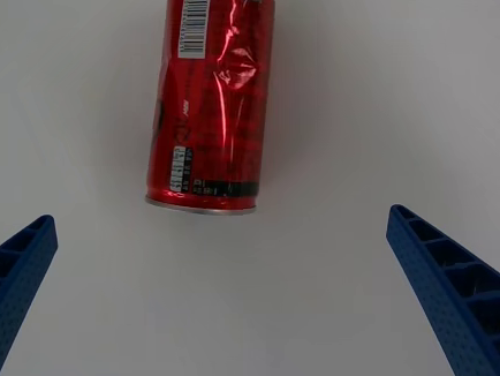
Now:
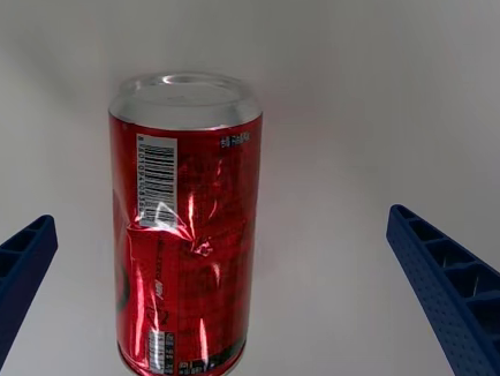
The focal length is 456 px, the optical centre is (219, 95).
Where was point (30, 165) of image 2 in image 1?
[102, 85]
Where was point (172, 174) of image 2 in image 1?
[205, 11]
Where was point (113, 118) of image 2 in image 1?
out of view
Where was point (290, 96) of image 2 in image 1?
[301, 21]
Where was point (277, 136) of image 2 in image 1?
[291, 53]
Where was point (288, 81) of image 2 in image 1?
[300, 10]
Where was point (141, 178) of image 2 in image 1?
[184, 18]
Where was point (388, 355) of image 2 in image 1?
[396, 272]
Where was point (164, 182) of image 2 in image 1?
[199, 18]
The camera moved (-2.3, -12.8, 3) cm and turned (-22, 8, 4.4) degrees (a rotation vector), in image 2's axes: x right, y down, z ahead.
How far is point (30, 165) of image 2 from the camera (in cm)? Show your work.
Match in image 1: (102, 85)
Lens distortion: small
Without the rotation = (102, 85) rotated by (22, -8, -4.4) degrees = (9, -93)
Parallax in y = -93 − 165 = -258 px
Pixels from centre = -93 − 95 = -188 px
Depth = (focal length × move down − pixels from centre × move ahead) / parallax = (456 × (-12.8) − (-188) × 3) / (-258) = (-5836.8 − (-564)) / (-258) = -5272.8 / (-258) = 20.4 cm
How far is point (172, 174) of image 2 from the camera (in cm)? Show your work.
Match in image 1: (205, 11)
Lens distortion: small
Without the rotation = (205, 11) rotated by (22, -8, -4.4) degrees = (117, -194)
Parallax in y = -194 − 174 = -368 px
Pixels from centre = -194 − 95 = -289 px
Depth = (focal length × move down − pixels from centre × move ahead) / parallax = (456 × (-12.8) − (-289) × 3) / (-368) = (-5836.8 − (-867)) / (-368) = -4969.8 / (-368) = 13.5 cm
